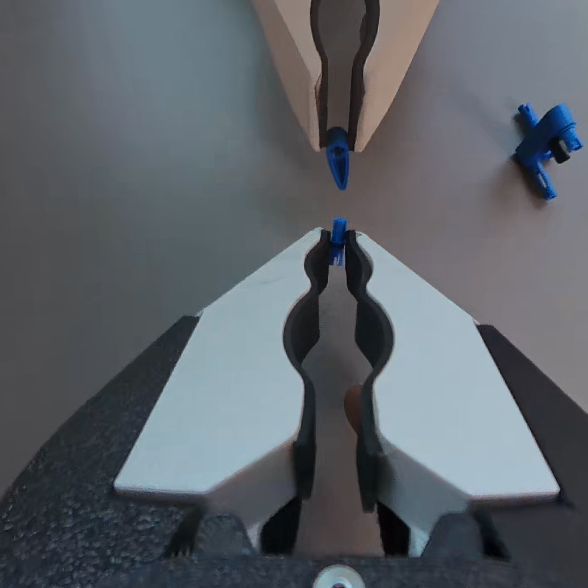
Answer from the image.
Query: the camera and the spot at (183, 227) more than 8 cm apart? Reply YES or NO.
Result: YES.
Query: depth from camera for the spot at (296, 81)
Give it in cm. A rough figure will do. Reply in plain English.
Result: 13 cm from the camera.
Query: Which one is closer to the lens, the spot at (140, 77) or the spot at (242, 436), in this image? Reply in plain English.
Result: The spot at (242, 436) is nearer the lens.
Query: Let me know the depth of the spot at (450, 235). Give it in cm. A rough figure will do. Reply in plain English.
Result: The depth is 17 cm.
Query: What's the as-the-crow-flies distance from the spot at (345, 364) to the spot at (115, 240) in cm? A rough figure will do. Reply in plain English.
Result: Approximately 9 cm.
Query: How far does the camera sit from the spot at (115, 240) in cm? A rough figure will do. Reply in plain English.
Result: Roughly 17 cm from the viewpoint.
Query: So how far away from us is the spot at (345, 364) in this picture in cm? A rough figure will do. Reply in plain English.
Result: I'd say 16 cm.
